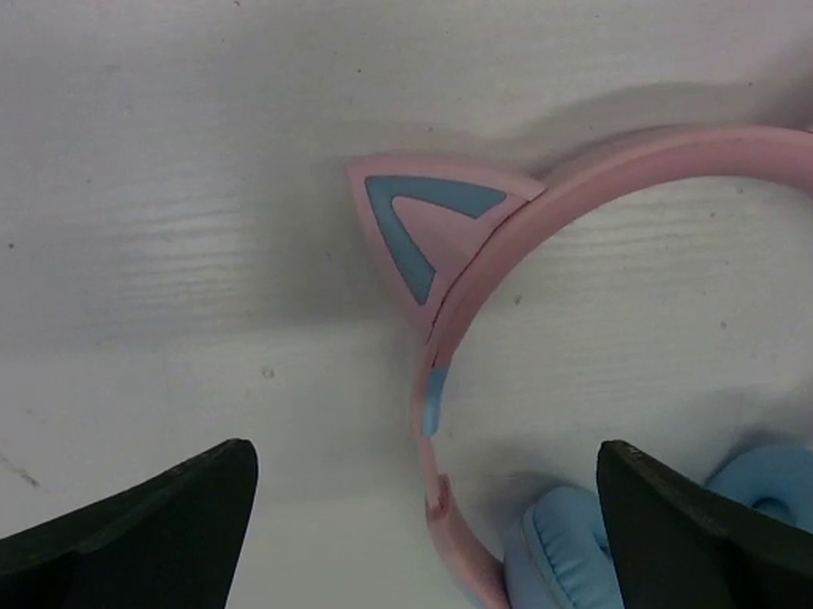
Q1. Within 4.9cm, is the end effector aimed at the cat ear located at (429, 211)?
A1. yep

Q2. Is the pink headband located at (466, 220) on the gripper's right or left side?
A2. right

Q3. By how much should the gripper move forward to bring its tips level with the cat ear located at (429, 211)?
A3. 2in

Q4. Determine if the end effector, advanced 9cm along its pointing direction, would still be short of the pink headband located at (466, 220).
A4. nope

